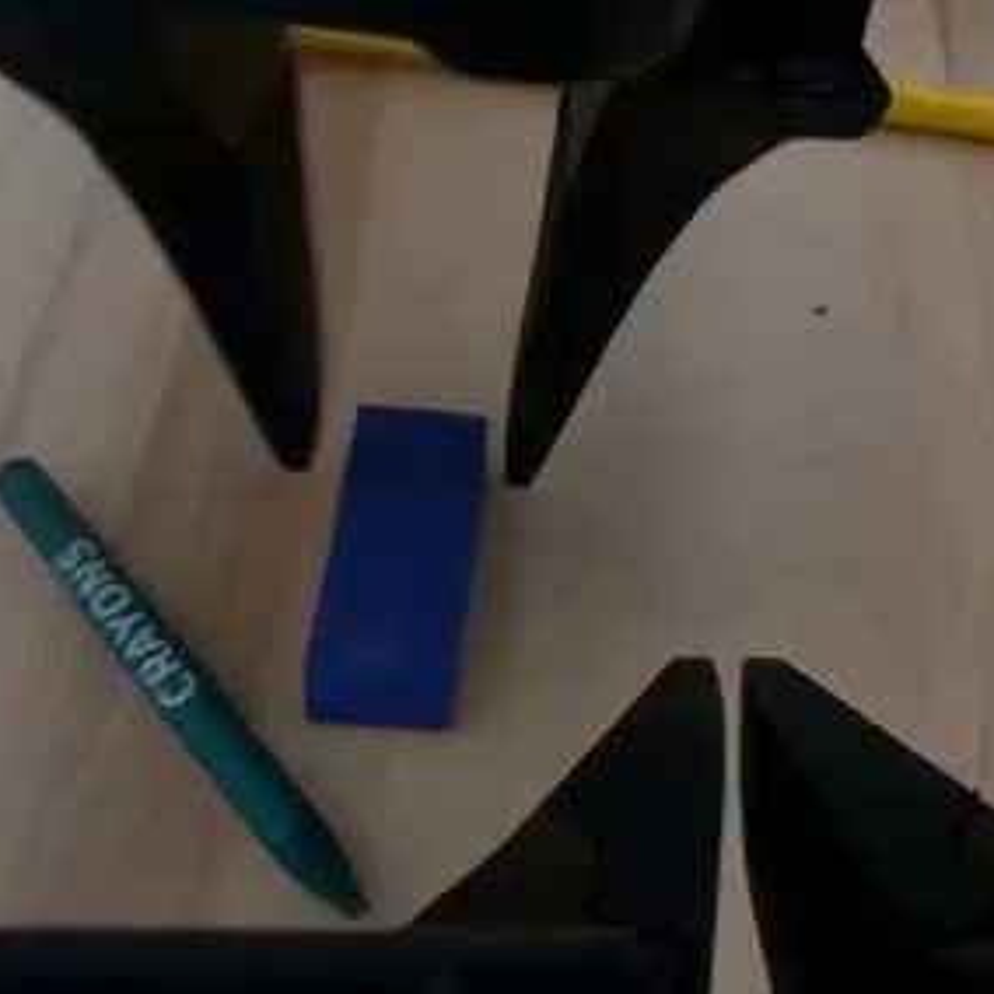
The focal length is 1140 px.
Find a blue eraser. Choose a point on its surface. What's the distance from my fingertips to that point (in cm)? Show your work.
Where the fingertips would meet: at (750, 722), depth ≈ 11.0 cm
Blue eraser: at (383, 659), depth ≈ 15.6 cm
Forward = object depth − fingertip depth = 15.6 − 11.0 = 4.6 cm
Right of the fingertips ≈ -4.6 cm
Down from the fingertips ≈ 0.0 cm
Distance = √(forward² + right² + down²) = √(4.6² + (-4.6)² + 0.0²) = 6.5 cm
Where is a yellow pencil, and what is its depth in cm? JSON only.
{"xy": [953, 113], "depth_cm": 22.1}
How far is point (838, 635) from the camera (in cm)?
16.9
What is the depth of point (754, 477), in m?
0.183
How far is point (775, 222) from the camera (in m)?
0.211
